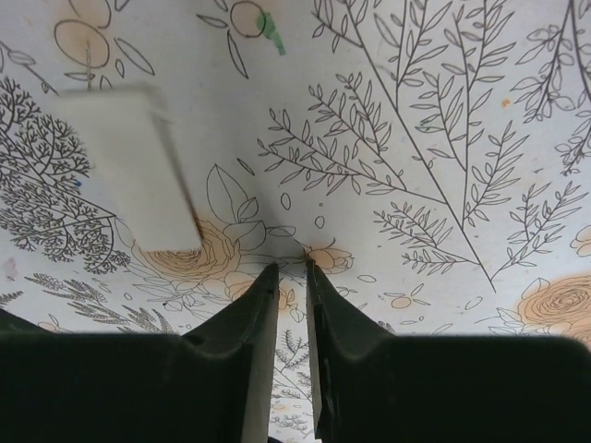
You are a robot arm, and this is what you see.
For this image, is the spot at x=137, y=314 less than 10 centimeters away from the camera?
no
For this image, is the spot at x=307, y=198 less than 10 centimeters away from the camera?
no
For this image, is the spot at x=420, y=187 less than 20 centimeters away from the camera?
yes
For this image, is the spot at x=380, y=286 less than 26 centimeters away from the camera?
yes
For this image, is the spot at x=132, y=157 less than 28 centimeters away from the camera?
yes
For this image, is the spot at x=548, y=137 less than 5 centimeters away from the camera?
no
